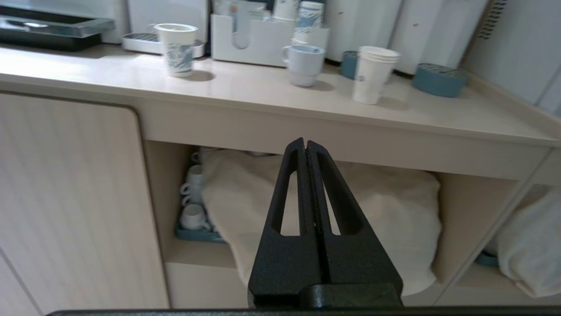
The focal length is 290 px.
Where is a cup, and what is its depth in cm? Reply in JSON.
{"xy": [303, 56], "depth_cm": 58.5}
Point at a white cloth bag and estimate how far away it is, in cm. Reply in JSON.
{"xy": [394, 191], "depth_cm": 81.3}
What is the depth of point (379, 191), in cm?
79.9
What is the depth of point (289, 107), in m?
0.521
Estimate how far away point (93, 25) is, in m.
0.619
